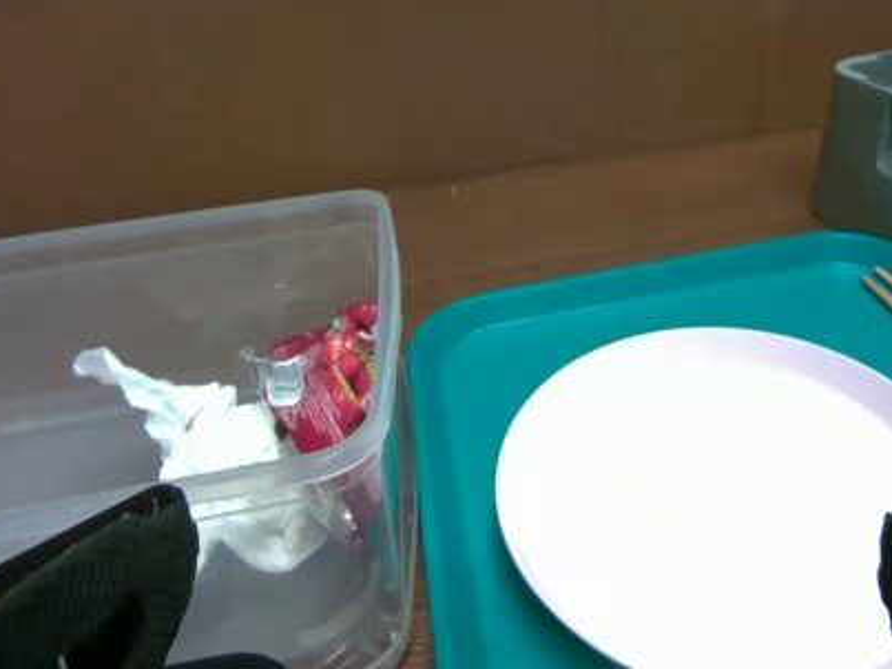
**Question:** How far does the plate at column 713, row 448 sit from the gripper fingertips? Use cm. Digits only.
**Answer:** 23.4

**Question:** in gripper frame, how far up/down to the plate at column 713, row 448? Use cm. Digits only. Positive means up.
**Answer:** -13.4

